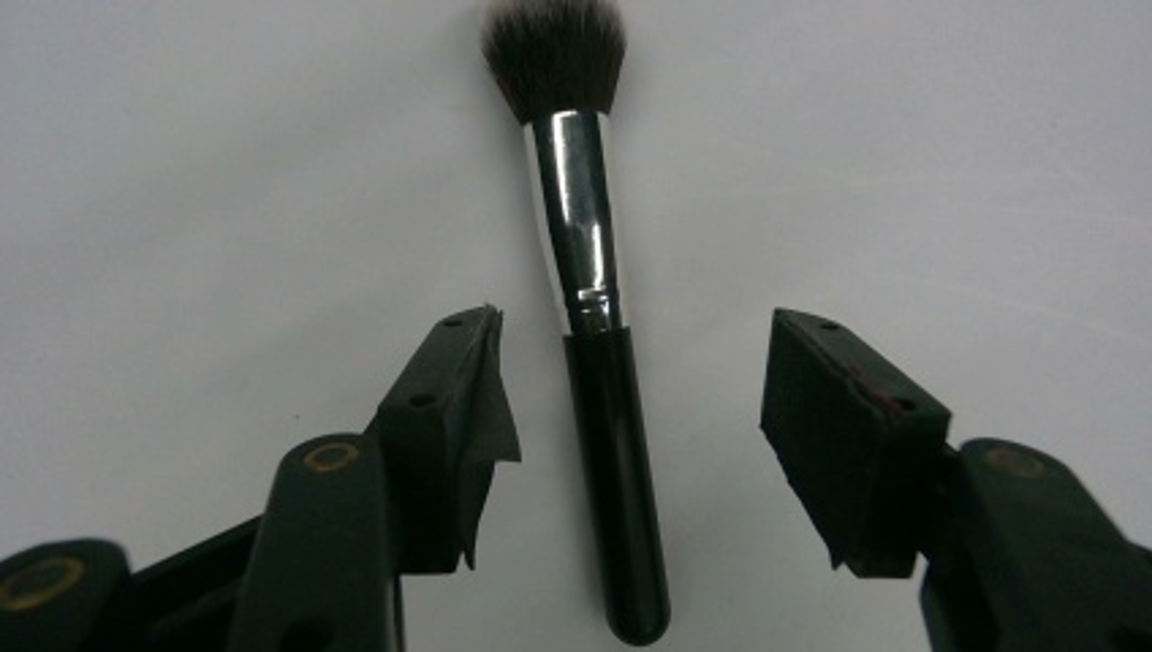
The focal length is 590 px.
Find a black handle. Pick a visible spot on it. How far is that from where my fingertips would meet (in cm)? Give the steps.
Where the fingertips would meet: pixel (627, 366), depth ≈ 11.4 cm
Black handle: pixel (601, 368), depth ≈ 13.8 cm
Forward = object depth - fingertip depth = 13.8 - 11.4 = 2.4 cm
Right of the fingertips ≈ -0.4 cm
Down from the fingertips ≈ 0.2 cm
Total distance = √(forward² + right² + down²) = √(2.4² + (-0.4)² + 0.2²) = 2.4 cm
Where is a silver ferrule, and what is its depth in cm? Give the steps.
Location: (566, 137)
Opposite edges: (564, 112), (585, 331)
Apparent span = √((585 - 564)² + (331 - 112)²) = 220 px
True span ≈ 5.0 cm
Depth = focal length · true span / apparent span = 590 · 5.0 / 220 = 13.4 cm
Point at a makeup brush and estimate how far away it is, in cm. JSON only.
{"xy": [552, 39], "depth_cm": 13.0}
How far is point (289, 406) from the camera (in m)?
0.153
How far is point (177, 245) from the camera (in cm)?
15.1
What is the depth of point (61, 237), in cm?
15.0
